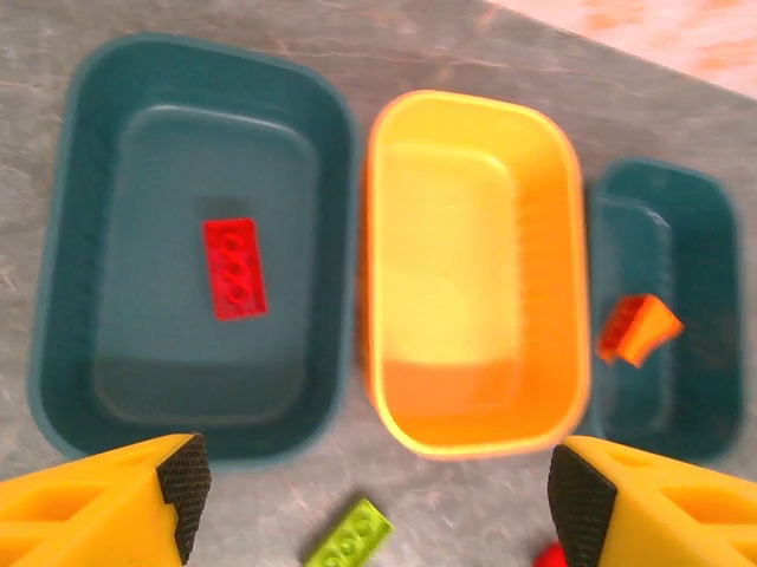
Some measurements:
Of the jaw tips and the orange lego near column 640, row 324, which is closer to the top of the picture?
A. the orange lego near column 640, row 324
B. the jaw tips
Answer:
A. the orange lego near column 640, row 324
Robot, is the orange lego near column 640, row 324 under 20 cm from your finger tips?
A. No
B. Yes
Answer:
A. No
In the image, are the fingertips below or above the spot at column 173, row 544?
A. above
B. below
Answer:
A. above
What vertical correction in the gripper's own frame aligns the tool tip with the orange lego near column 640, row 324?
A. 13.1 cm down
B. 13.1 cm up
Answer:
A. 13.1 cm down
